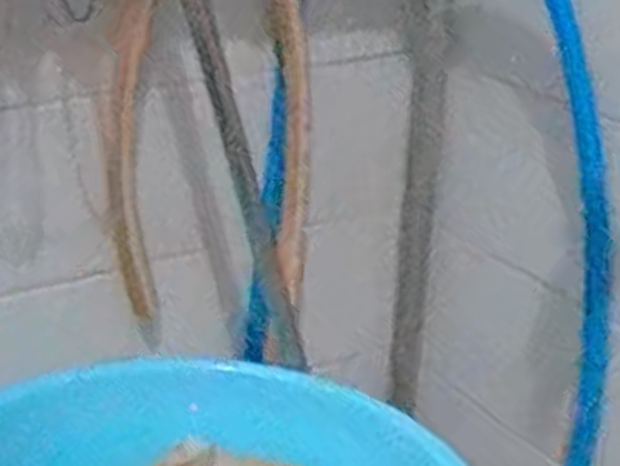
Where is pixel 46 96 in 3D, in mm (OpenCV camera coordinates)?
(-196, -102, 741)

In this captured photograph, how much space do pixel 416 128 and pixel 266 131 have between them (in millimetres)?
137

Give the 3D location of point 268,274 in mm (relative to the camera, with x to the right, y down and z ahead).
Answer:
(-38, 37, 908)

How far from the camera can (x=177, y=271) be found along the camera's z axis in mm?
871

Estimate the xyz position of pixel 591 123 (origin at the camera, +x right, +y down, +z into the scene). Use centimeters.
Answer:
(20.0, -7.8, 73.8)

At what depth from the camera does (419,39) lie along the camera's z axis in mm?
853

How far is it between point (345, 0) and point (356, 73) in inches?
2.47

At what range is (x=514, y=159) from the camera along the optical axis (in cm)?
88.8

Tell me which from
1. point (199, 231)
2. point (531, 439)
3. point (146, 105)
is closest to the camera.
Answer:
point (146, 105)

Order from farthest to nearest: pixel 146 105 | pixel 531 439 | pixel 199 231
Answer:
pixel 531 439
pixel 199 231
pixel 146 105

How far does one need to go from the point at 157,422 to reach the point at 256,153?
23.8 centimetres

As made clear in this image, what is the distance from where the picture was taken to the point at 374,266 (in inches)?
37.05

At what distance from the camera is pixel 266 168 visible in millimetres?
859

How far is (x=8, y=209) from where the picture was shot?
0.77 meters

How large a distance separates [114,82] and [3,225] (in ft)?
0.47

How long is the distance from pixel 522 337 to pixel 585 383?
124 mm

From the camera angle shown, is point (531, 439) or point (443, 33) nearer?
point (443, 33)

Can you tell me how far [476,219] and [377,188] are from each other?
0.09m

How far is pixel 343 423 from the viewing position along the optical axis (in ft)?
2.55

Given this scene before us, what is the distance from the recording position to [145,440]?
749 mm

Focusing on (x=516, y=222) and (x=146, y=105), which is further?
(x=516, y=222)

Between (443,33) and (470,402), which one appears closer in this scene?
(443,33)

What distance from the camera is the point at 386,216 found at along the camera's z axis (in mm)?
923
